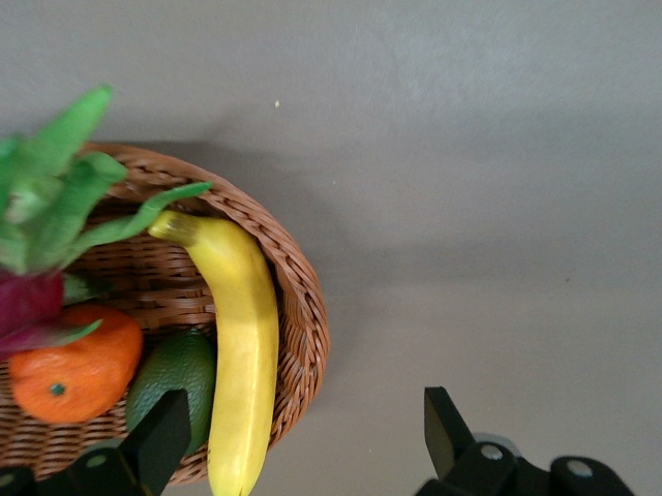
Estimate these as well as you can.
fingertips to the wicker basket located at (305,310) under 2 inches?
no
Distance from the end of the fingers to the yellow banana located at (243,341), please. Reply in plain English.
roughly 4.0 inches
